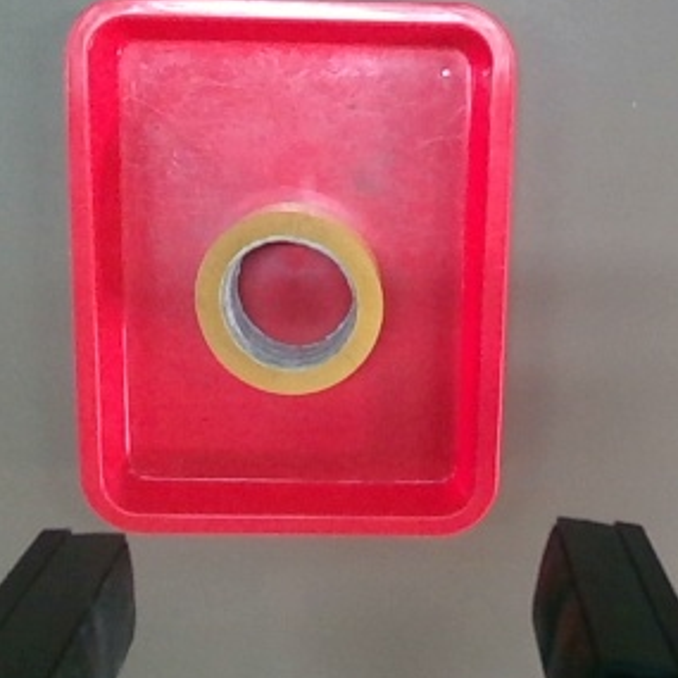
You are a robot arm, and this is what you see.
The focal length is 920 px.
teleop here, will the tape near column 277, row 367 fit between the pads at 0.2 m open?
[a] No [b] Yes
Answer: [b]
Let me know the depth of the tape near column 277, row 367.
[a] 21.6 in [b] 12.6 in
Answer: [a]
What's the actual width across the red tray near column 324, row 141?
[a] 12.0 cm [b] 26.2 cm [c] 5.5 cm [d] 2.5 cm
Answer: [b]
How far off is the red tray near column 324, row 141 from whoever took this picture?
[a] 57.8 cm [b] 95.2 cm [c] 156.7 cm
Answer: [a]
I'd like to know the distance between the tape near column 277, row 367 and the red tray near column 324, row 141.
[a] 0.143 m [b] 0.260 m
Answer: [a]
